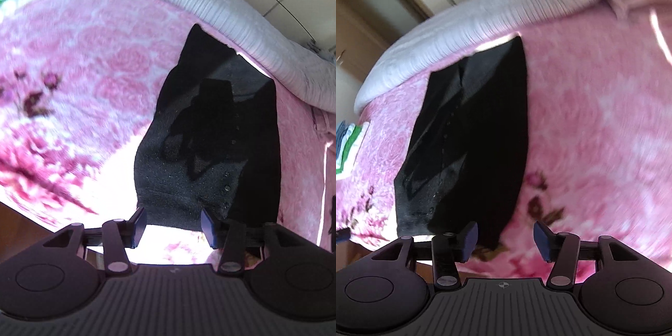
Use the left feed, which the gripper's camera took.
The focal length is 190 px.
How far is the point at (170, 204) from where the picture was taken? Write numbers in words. three hundred twenty-five millimetres
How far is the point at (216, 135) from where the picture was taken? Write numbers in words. four hundred sixteen millimetres
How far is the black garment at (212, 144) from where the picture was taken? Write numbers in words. four hundred one millimetres
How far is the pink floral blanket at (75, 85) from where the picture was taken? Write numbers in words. three hundred three millimetres
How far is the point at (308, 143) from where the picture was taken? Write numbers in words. six hundred eighty-nine millimetres
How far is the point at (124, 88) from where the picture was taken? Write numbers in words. three hundred fifty-two millimetres
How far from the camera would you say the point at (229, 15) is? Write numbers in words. five hundred fifty-five millimetres
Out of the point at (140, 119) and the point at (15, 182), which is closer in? the point at (15, 182)
